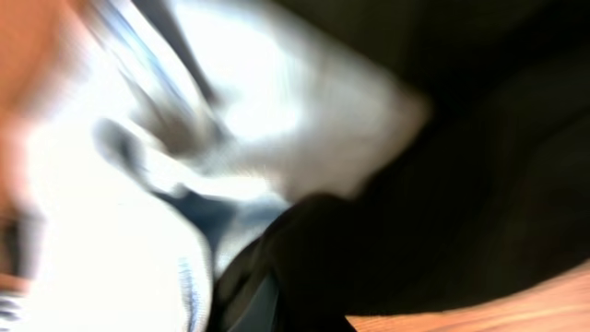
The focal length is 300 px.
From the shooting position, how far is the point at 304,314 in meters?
0.060

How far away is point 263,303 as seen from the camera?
0.064 meters

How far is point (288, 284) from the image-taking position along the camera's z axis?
0.073 m
